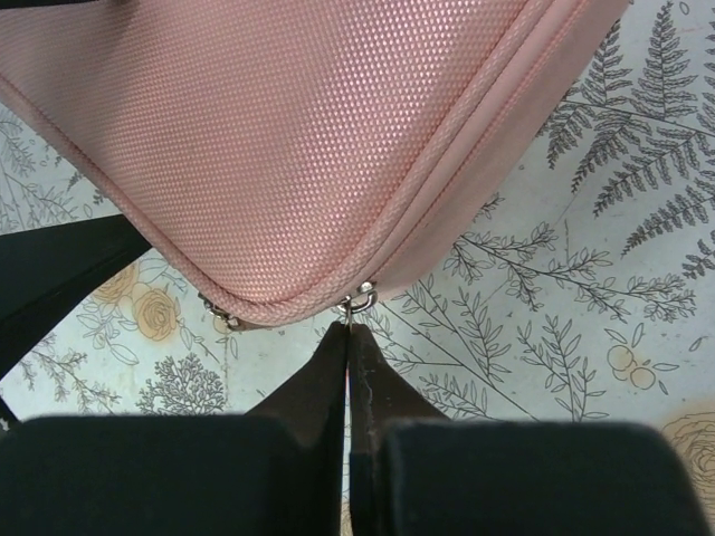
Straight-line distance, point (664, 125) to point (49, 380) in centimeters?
Approximately 33.0 centimeters.
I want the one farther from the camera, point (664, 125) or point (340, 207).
Point (664, 125) is further.
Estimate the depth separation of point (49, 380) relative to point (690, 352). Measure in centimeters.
9.8 centimeters behind.
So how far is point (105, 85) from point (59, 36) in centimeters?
About 2.6 centimeters, straight-line.
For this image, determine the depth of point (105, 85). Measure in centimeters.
Looks like 13.7 centimeters.
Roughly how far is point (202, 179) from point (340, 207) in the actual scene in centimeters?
3.9 centimeters
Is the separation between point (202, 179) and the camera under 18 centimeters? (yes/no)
Yes
